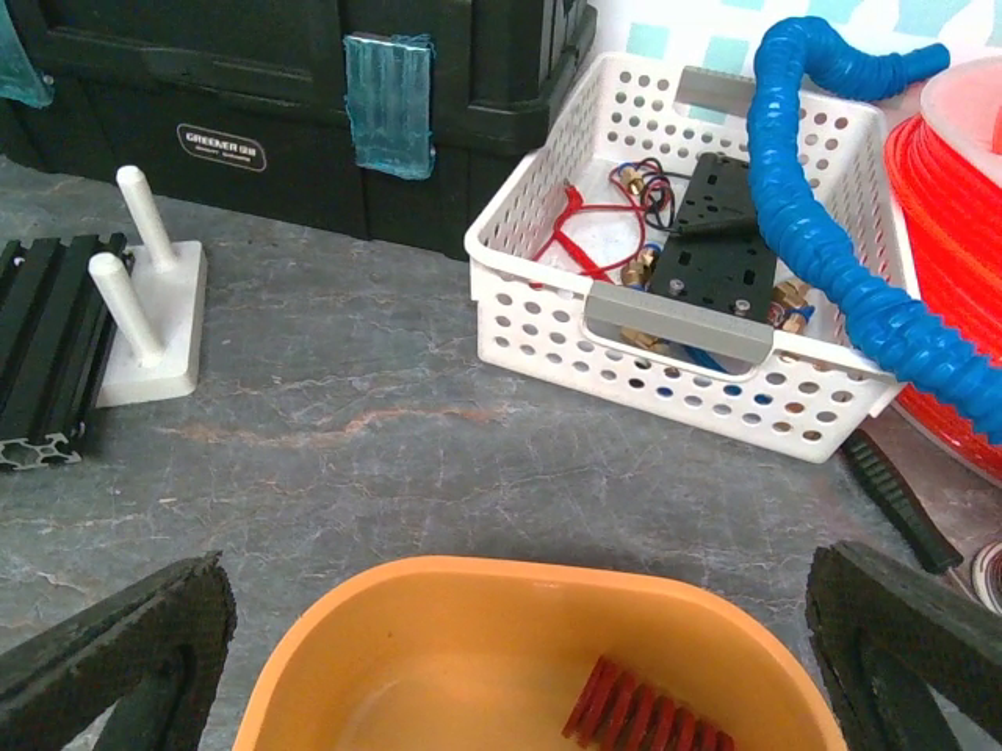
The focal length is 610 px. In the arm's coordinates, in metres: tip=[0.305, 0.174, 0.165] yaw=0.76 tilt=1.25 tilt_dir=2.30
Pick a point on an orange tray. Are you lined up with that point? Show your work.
Orange tray: pixel (393, 628)
Where the gripper would land if lowered vertically: below the image
Error right in the image: about -0.027 m
Error up in the image: about 0.038 m
Image right, in the arm's axes = (cos(yaw), sin(yaw)) = (cos(0.76), sin(0.76)) = (0.725, 0.689)
Image up, in the arm's axes = (-sin(yaw), cos(yaw)) = (-0.689, 0.725)
Move = error right * image right + error up * image up = -0.027 * (0.725, 0.689) + 0.038 * (-0.689, 0.725) = (-0.046, 0.009) m
Goal = tip + move = (0.305, 0.174) + (-0.046, 0.009) = (0.259, 0.183) m
Distance to move = sqrt((-0.046)^2 + 0.009^2) = 0.047 m
Lined up (within 0.02 m)? 0.047 >= 0.02, so no
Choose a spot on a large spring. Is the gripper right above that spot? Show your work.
Large spring: pixel (650, 725)
Where the gripper would land if lowered vertically: below the image
Error right in the image: about 0.060 m
Error up in the image: about 0.014 m
Image right, in the arm's axes = (cos(yaw), sin(yaw)) = (cos(0.76), sin(0.76)) = (0.725, 0.689)
Image up, in the arm's axes = (-sin(yaw), cos(yaw)) = (-0.689, 0.725)
Move = error right * image right + error up * image up = 0.060 * (0.725, 0.689) + 0.014 * (-0.689, 0.725) = (0.034, 0.051) m
Goal = tip + move = (0.305, 0.174) + (0.034, 0.051) = (0.339, 0.225) m
Distance to move = sqrt(0.034^2 + 0.051^2) = 0.061 m
Lined up (within 0.02 m)? 0.061 >= 0.02, so no
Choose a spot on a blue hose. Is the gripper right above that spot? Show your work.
Blue hose: pixel (830, 235)
Where the gripper would land if lowered vertically: below the image
Error right in the image: about 0.144 m
Error up in the image: about 0.180 m
Image right, in the arm's axes = (cos(yaw), sin(yaw)) = (cos(0.76), sin(0.76)) = (0.725, 0.689)
Image up, in the arm's axes = (-sin(yaw), cos(yaw)) = (-0.689, 0.725)
Move = error right * image right + error up * image up = 0.144 * (0.725, 0.689) + 0.180 * (-0.689, 0.725) = (-0.020, 0.230) m
Goal = tip + move = (0.305, 0.174) + (-0.020, 0.230) = (0.285, 0.404) m
Distance to move = sqrt((-0.020)^2 + 0.230^2) = 0.231 m
Lined up (within 0.02 m)? 0.231 >= 0.02, so no
